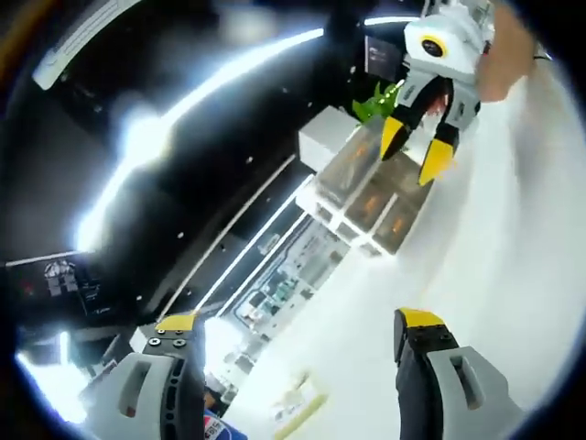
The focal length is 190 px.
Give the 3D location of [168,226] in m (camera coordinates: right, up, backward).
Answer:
(-1.889, -0.056, -2.425)

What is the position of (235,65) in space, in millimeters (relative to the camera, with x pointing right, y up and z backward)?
(-603, 1549, -1377)

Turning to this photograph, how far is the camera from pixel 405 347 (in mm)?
65

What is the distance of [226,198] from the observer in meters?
3.198

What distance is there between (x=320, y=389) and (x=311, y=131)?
3.707 meters

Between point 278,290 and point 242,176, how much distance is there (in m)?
3.432

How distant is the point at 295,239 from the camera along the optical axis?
571.7 centimetres

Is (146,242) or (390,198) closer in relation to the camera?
(390,198)

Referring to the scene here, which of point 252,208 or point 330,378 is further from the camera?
point 252,208

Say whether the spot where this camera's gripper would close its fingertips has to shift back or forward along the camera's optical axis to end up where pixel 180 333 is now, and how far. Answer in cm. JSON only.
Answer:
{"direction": "back", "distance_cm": 5.0}

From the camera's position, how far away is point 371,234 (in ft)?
1.141

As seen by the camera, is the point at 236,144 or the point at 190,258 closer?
the point at 236,144

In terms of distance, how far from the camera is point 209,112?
75.92 inches

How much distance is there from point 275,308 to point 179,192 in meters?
4.125

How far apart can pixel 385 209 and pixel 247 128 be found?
9.203 ft

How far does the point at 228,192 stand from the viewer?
315.2 cm

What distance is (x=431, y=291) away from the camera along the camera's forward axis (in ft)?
0.546

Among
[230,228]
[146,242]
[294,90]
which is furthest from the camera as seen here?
[230,228]

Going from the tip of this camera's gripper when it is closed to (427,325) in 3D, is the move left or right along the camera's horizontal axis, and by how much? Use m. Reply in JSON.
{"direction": "right", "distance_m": 0.069}

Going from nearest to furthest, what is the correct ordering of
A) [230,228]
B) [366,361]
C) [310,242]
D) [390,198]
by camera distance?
1. [366,361]
2. [390,198]
3. [230,228]
4. [310,242]

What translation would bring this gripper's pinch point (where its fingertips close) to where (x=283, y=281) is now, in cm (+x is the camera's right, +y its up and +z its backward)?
(-38.5, -161.8, -522.9)

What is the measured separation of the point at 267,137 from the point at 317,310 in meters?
3.032

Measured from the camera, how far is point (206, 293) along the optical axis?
4340 millimetres

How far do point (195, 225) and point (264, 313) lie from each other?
343.3 centimetres

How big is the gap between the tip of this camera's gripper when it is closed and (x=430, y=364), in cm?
9.6

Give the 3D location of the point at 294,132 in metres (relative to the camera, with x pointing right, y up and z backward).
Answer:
(-0.051, 1.743, -3.471)

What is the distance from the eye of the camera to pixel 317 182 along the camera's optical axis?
0.325 m
